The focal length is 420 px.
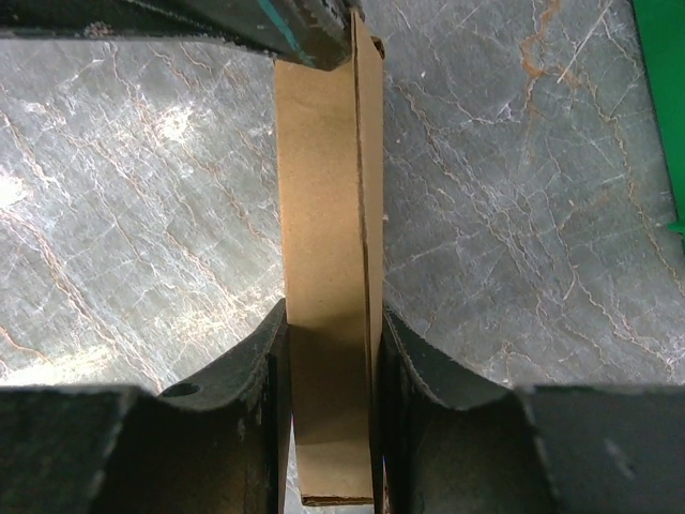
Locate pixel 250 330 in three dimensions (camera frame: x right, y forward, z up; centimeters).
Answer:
(-4.4, 20.4, -3.5)

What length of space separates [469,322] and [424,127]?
0.093 m

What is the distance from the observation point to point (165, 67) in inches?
7.10

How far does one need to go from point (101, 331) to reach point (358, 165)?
171mm

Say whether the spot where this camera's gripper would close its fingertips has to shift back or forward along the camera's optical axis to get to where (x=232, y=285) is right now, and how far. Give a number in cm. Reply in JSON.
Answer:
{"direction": "forward", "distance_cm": 5.0}

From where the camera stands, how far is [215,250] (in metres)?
0.196

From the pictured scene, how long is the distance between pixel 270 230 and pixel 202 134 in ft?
0.170

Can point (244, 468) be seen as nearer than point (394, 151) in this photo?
Yes

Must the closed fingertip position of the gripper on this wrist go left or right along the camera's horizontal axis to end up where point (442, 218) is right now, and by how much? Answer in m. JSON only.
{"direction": "right", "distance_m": 0.048}

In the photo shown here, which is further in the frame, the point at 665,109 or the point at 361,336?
the point at 665,109

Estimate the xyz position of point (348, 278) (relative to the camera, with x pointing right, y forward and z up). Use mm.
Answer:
(2, 112, -6)

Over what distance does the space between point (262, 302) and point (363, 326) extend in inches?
3.87

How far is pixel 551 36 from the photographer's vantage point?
17.2cm

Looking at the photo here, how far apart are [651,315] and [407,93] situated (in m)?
0.154

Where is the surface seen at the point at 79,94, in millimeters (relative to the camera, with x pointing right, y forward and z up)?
(-116, 184, 72)

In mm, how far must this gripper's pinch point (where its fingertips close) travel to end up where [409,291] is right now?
59

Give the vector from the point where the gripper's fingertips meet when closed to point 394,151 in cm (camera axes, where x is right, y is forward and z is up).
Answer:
(2.6, 3.5, 6.5)

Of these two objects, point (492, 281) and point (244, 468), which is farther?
point (492, 281)

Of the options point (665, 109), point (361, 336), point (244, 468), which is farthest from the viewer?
point (665, 109)

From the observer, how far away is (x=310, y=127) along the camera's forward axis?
106mm

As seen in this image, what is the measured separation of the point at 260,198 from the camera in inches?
7.50

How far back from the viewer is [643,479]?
0.030 meters

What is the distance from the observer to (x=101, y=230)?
0.196 metres

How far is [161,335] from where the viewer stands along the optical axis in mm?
206

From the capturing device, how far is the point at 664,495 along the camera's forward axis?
2.9cm

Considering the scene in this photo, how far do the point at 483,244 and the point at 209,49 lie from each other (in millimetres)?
148

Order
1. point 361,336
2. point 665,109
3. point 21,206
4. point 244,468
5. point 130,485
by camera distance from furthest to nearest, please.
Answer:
point 21,206, point 665,109, point 361,336, point 244,468, point 130,485
